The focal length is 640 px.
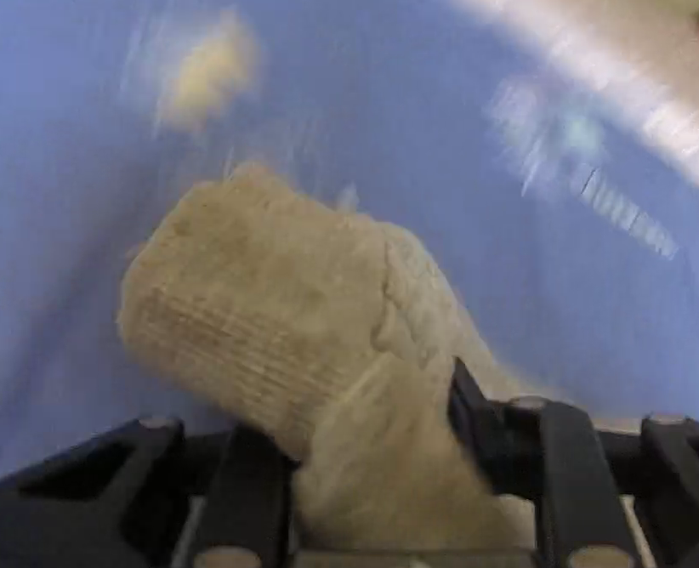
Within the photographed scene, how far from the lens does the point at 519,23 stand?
80.1 cm

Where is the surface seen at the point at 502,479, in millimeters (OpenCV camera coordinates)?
(25, 33, 100)

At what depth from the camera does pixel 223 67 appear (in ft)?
1.25

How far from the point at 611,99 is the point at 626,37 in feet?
0.52

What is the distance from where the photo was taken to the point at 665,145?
0.87m

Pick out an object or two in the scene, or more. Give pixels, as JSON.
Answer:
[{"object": "pants", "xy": [279, 315]}]

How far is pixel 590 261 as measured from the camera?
19.74 inches

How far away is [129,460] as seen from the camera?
3.39 inches

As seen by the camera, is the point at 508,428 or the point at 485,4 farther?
the point at 485,4

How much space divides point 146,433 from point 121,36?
0.32 metres

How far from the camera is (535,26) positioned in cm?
80.0

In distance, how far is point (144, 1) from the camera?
0.38m

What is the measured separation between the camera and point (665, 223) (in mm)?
687

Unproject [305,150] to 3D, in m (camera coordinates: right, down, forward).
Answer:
(-0.027, -0.080, 0.377)

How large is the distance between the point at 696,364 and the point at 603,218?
170mm

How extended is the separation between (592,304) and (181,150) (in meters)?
0.32

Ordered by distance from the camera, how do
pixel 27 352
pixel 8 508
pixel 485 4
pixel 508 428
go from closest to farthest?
pixel 8 508, pixel 508 428, pixel 27 352, pixel 485 4

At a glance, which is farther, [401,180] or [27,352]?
[401,180]
